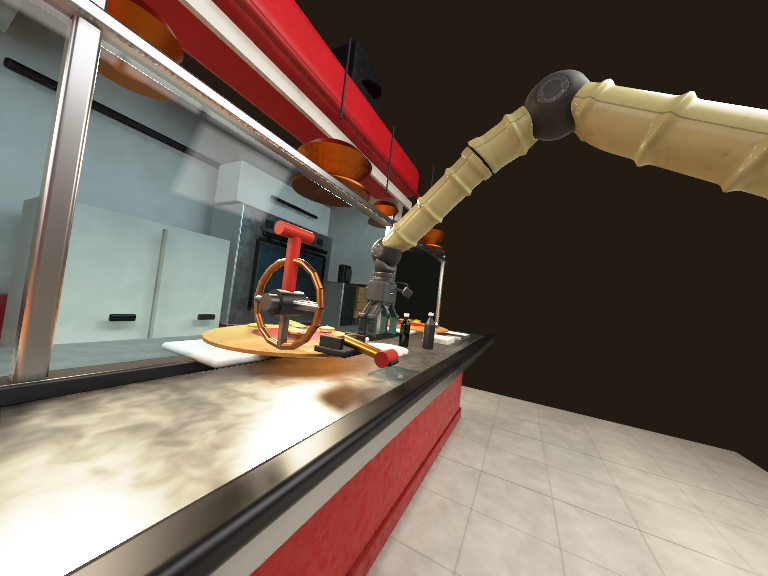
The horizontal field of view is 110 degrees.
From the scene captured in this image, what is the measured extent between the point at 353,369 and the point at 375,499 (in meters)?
0.708

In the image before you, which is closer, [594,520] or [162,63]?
[162,63]

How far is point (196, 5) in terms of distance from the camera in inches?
55.59

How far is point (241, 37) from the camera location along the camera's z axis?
1.633 metres

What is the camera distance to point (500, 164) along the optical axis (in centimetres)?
58.8

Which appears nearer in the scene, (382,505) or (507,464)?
(382,505)

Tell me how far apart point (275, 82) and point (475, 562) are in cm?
303.8

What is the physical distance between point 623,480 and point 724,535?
19.96 inches

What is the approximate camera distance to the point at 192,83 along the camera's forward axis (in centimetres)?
71.1

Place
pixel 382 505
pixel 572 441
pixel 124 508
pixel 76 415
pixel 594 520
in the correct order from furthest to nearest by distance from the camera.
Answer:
pixel 572 441 → pixel 594 520 → pixel 382 505 → pixel 76 415 → pixel 124 508

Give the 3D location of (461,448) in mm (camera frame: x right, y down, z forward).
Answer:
(667, 1381, 2317)

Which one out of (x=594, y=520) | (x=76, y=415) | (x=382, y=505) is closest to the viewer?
(x=76, y=415)

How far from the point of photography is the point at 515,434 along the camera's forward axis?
8.861ft

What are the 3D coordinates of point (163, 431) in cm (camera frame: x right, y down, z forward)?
(-38.5, 25.0, 47.0)

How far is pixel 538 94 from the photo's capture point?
50.4 centimetres

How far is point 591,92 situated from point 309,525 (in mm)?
1266

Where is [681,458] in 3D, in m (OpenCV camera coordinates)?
(2.852, 1.635, 2.581)

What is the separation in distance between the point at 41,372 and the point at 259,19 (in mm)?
1994

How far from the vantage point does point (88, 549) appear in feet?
0.853

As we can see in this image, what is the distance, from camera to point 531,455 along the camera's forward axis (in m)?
2.329

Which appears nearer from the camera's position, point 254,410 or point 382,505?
point 254,410

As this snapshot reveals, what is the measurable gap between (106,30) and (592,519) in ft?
9.578

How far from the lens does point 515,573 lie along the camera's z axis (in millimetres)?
1255
